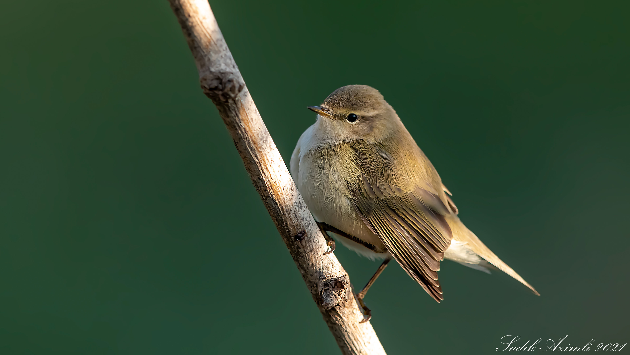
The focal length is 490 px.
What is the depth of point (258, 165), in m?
0.108
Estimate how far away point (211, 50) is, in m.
0.093
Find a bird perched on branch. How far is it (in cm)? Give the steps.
Location: (381, 191)
Endpoints: (309, 106), (536, 294)
Size in pixels = √((536 - 309)² + (294 - 106)²) = 295 px
Actual size ≈ 9.5 cm
Depth = focal length × actual size / size in pixels = 490 × 9.5 / 295 = 15.8 cm
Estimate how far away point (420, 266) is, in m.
0.149
